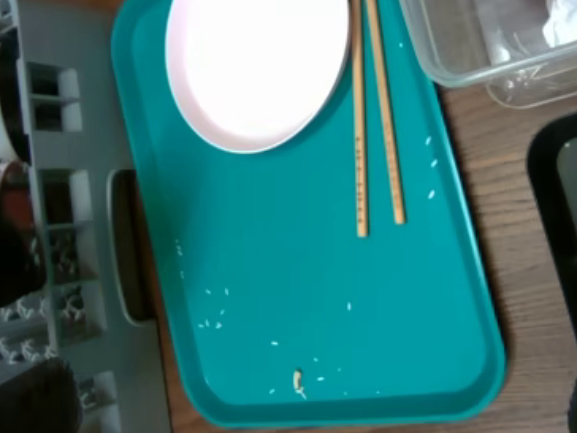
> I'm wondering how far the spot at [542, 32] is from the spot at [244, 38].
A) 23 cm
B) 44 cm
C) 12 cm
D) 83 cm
A
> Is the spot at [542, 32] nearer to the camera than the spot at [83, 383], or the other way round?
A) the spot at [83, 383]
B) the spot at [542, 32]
B
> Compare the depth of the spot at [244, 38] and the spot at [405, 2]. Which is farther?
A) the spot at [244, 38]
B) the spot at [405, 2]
A
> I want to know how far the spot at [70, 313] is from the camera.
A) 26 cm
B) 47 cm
B
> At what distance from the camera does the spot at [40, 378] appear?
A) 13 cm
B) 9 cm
B
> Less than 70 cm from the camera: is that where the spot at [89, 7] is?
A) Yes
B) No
A
